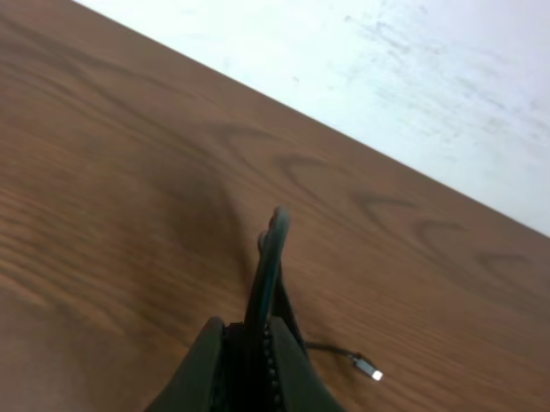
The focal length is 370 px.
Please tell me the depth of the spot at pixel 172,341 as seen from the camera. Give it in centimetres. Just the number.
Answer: 30.8
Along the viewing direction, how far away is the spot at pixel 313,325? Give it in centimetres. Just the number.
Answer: 37.1
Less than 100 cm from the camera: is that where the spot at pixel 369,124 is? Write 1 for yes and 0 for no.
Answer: 1
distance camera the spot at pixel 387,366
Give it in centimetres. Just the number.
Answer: 38.4
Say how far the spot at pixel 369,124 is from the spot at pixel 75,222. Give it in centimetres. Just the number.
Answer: 38.5
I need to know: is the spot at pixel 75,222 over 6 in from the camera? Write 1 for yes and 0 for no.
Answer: 1
